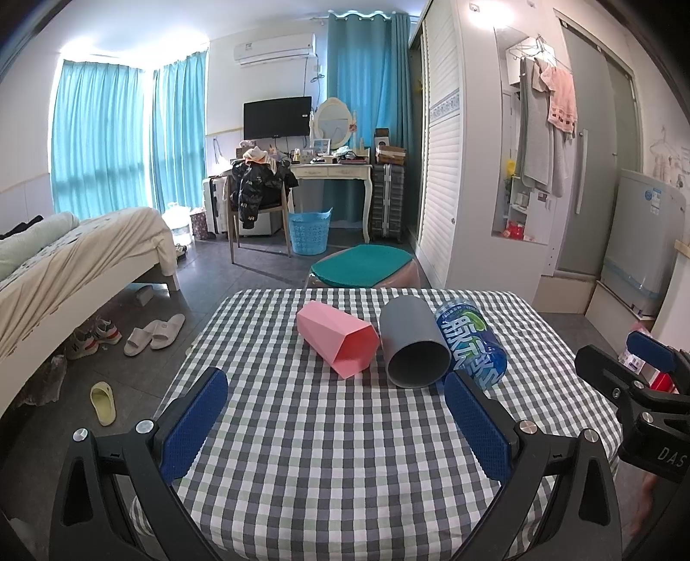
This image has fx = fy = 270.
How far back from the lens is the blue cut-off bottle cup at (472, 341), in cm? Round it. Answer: 26 cm
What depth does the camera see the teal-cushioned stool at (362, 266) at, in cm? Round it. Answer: 70 cm
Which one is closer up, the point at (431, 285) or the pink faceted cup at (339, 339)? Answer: The pink faceted cup at (339, 339)
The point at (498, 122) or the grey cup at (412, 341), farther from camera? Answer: The point at (498, 122)
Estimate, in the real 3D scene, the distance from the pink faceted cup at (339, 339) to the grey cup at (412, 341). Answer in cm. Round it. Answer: 7 cm
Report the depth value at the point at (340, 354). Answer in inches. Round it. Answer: 12 in
